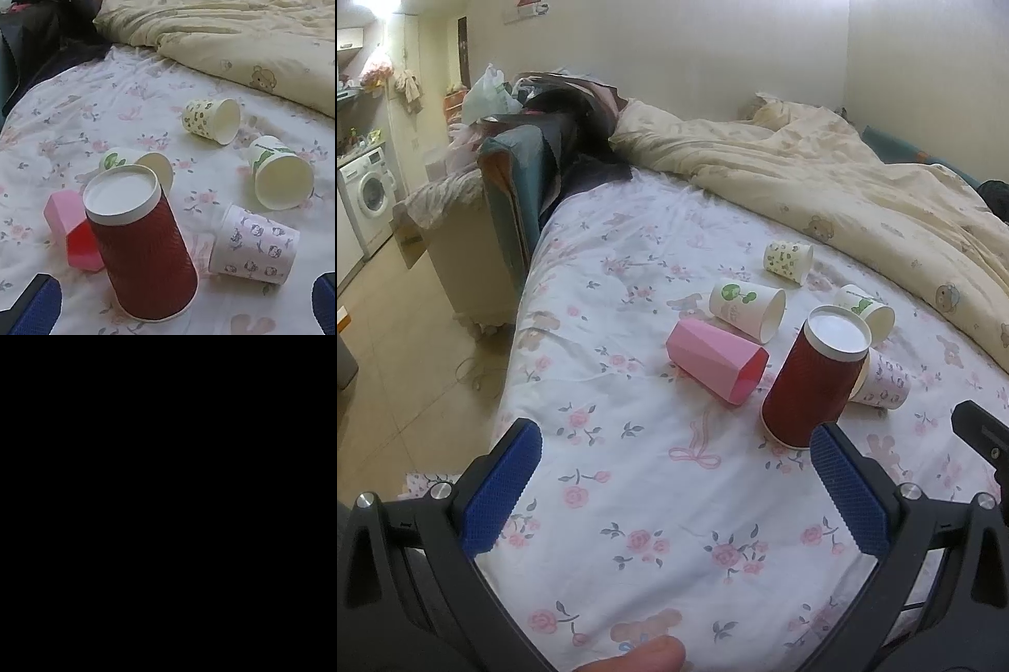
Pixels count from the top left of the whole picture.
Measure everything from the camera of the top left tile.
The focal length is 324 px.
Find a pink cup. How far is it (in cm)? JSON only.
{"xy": [74, 236], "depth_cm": 29.7}
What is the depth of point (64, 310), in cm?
29.1
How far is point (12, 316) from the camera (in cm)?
8.2
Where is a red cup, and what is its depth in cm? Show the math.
Location: (142, 253)
Edge pixels: (101, 258), (179, 227)
Apparent size = √((179 - 101)² + (258 - 227)²) = 84 px
Real size ≈ 6.6 cm
Depth = focal length · real size / apparent size = 324 · 6.6 / 84 = 25.5 cm
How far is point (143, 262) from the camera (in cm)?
24.0
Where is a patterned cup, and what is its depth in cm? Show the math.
Location: (257, 247)
Edge pixels: (215, 237), (295, 256)
Apparent size = √((295 - 215)² + (256 - 237)²) = 82 px
Real size ≈ 7.2 cm
Depth = focal length · real size / apparent size = 324 · 7.2 / 82 = 28.4 cm
